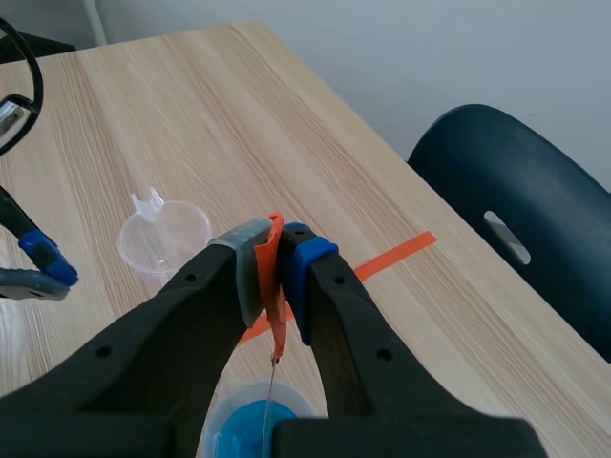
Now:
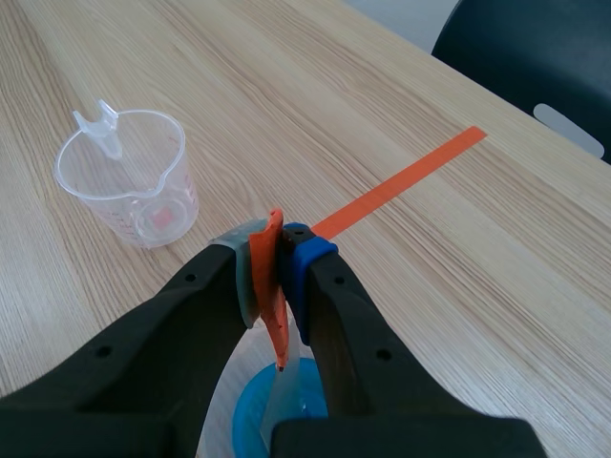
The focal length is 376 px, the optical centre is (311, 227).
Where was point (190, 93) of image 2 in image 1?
[213, 170]
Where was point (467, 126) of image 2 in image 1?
[423, 231]
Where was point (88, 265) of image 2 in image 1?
[122, 307]
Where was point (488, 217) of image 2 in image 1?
[424, 308]
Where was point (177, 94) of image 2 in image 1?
[203, 170]
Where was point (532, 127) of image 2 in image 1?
[472, 238]
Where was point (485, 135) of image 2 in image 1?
[435, 240]
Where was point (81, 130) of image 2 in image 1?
[137, 212]
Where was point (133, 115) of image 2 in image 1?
[174, 204]
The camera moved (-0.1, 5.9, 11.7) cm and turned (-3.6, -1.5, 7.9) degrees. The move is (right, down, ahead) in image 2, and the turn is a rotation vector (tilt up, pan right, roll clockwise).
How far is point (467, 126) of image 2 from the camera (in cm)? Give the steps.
Match in image 1: (423, 231)
Lens distortion: small
Without the rotation = (423, 231) rotated by (3.6, 1.5, -7.9) degrees = (432, 191)
Parallax in y = 191 - 126 = 65 px
Pixels from centre = 191 - 227 = -36 px
Depth = (focal length * move down - pixels from centre * move ahead) / parallax = (376 * 5.9 - (-36) * 11.7) / 65 = (2218.4 - (-421.2)) / 65 = 2639.6 / 65 = 40.6 cm
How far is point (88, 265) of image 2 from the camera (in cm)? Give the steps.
Match in image 1: (122, 307)
Lens distortion: small
Without the rotation = (122, 307) rotated by (3.6, 1.5, -7.9) degrees = (147, 306)
Parallax in x = 147 - 88 = 59 px
Pixels from centre = 147 - 311 = -164 px
Depth = (focal length * move right - pixels from centre * move ahead) / parallax = (376 * (-0.1) - (-164) * 11.7) / 59 = (-37.6 - (-1918.8)) / 59 = 1881.2 / 59 = 31.9 cm
